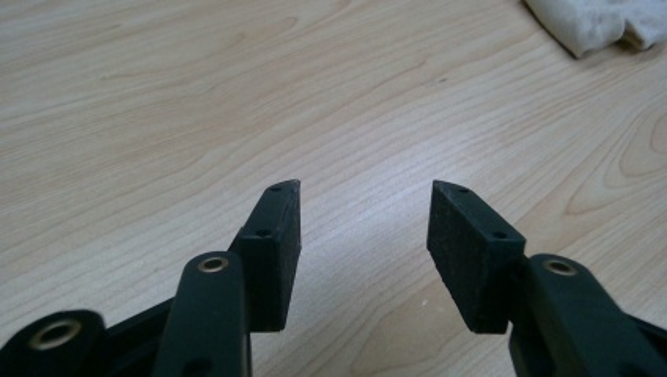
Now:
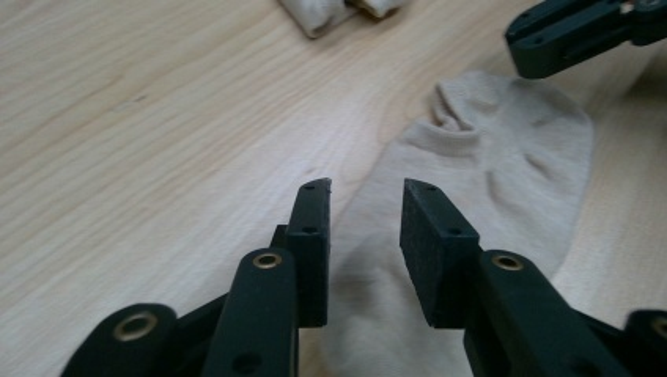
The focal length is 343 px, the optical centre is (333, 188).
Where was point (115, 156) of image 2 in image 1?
[433, 117]
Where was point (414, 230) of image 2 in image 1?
on the gripper
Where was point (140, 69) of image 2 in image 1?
[438, 59]
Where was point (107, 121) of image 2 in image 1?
[421, 92]
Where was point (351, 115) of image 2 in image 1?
[621, 124]
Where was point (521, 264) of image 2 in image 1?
on the gripper
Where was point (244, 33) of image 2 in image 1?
[515, 46]
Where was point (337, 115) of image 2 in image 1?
[608, 122]
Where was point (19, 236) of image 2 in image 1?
[377, 157]
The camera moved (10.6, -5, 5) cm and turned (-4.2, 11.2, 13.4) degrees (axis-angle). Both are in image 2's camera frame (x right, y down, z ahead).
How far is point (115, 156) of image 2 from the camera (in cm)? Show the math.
Match in image 1: (433, 117)
Lens distortion: small
With the camera's turn undone = (433, 117) rotated by (4.2, -11.2, -13.4) degrees = (344, 80)
Disparity in x = 344 - 115 = 229 px
Pixels from centre = 344 - 333 = 11 px
Depth = (focal length * move right - pixels from centre * move ahead) / disparity = (343 * 10.6 - 11 * 5) / 229 = (3635.8 - 55) / 229 = 3580.8 / 229 = 15.6 cm
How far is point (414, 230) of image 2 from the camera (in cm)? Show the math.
Match in image 1: it moves with the camera, so can't triangulate
Depth ≈ 9.2 cm
